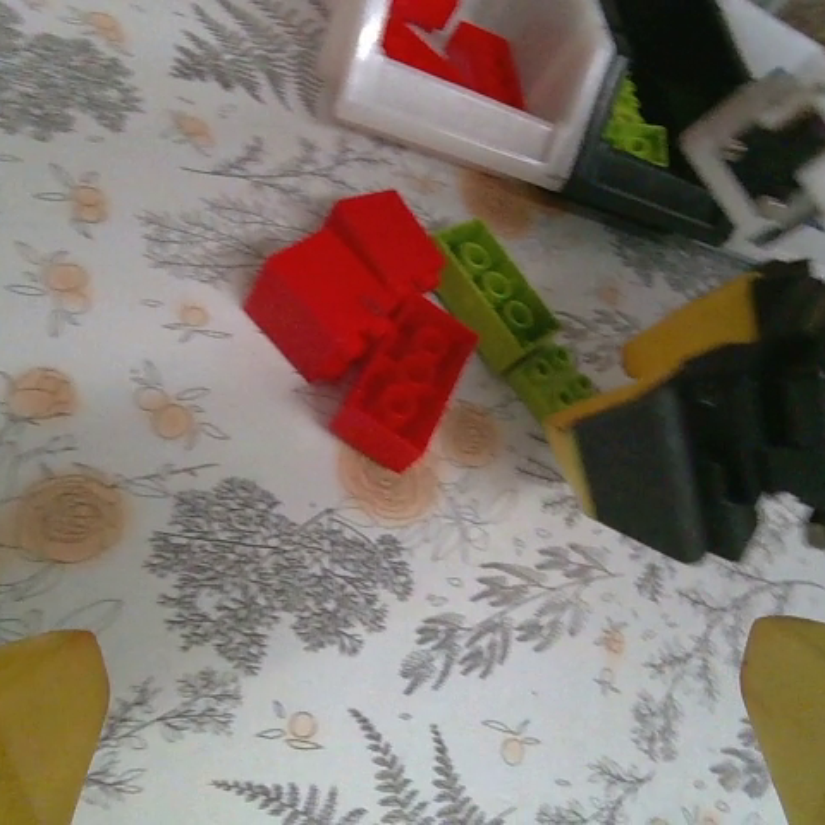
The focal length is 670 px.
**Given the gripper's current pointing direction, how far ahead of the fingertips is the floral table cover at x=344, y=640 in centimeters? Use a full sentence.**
Along the tool axis, the floral table cover at x=344, y=640 sits beyond the tool tip by 9.0 cm.

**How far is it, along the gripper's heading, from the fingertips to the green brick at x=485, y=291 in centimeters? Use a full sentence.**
Moving straight along its axis, the tool tip reaches the level of the green brick at x=485, y=291 after 21.0 cm.

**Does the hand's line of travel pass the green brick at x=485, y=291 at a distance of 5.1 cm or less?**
yes

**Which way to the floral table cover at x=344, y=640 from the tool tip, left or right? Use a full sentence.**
To reach the floral table cover at x=344, y=640, the hand has to go left.

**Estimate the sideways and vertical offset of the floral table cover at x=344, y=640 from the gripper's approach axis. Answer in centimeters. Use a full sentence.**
To center the floral table cover at x=344, y=640 on the tool axis, the gripper moves 2.3 cm to the left and 8.5 cm down.

